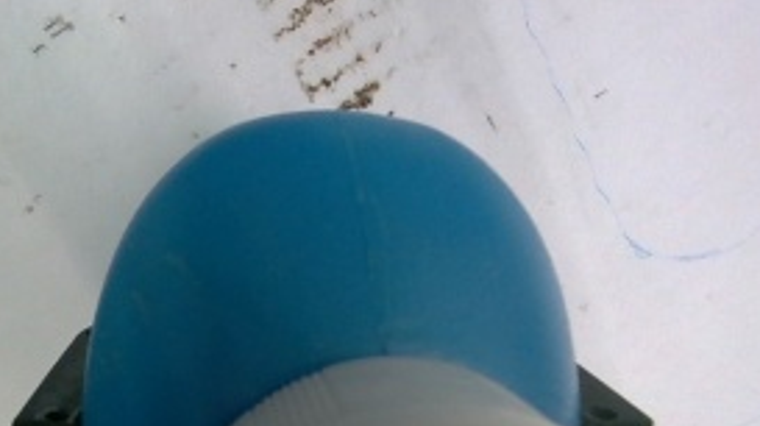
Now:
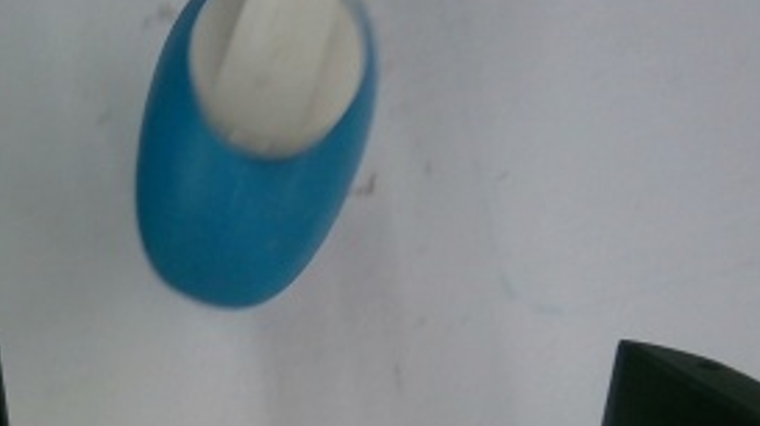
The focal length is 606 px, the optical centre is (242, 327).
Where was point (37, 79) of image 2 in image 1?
out of view
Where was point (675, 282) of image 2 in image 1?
out of view
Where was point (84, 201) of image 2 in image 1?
[55, 329]
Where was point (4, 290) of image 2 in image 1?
out of view
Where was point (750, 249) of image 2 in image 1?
out of view
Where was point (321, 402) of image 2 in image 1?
out of view
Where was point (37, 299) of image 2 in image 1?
out of view
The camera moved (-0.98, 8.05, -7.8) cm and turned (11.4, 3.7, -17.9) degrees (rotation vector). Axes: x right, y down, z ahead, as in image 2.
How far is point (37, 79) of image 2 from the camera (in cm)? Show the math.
Match in image 1: out of view, so can't triangulate
Depth ≈ 28.6 cm
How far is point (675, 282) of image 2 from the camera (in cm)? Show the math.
Match in image 1: out of view, so can't triangulate
Depth ≈ 31.0 cm
